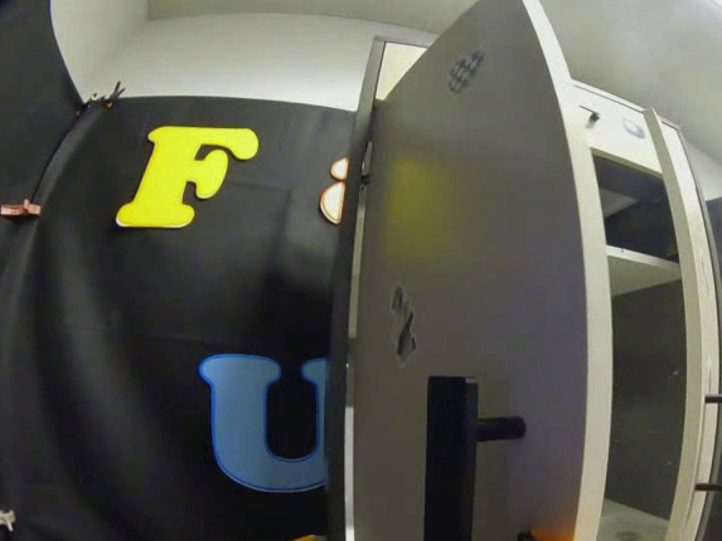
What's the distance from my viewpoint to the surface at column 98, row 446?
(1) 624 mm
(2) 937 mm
1

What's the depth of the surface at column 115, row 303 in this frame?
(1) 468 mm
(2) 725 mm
2

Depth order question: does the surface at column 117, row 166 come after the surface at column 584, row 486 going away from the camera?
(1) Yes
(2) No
1

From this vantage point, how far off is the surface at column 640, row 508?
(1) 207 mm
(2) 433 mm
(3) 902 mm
2

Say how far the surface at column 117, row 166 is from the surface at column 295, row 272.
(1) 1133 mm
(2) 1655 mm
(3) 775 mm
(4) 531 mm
4

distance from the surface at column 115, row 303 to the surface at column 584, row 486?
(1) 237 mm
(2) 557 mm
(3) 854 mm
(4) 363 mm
3

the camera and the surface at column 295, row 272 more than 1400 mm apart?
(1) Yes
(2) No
2

